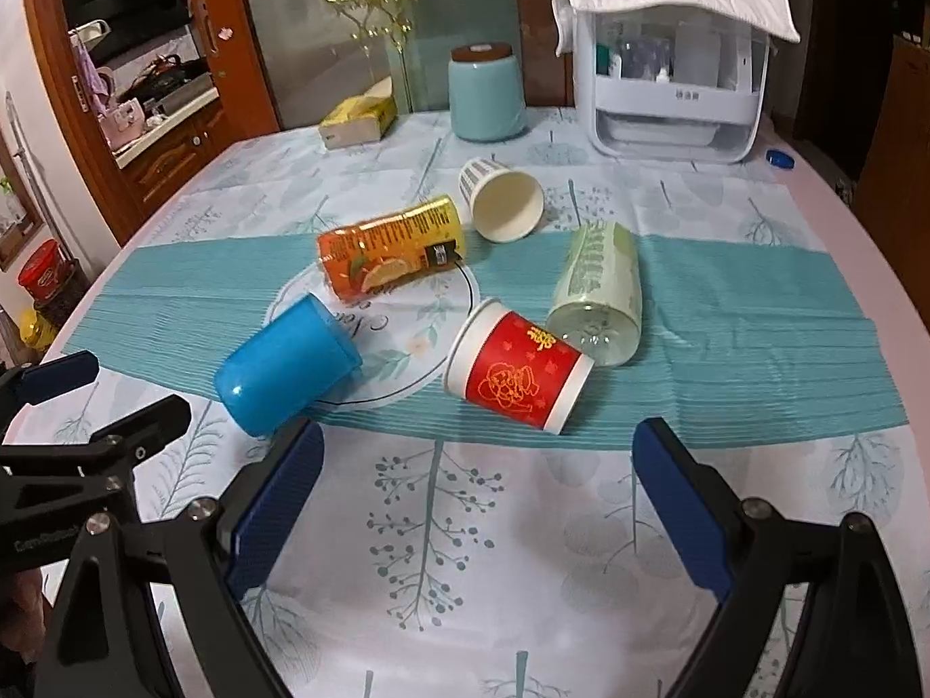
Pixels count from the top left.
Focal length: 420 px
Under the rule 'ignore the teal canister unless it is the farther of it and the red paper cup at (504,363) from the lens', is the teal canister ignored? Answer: no
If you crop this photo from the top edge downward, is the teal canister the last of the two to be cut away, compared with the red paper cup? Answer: no
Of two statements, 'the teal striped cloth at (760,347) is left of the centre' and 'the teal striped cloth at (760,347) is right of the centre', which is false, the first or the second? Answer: the first
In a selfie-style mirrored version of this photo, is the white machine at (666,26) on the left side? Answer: yes
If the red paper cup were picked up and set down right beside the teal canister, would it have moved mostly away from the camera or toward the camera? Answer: away from the camera
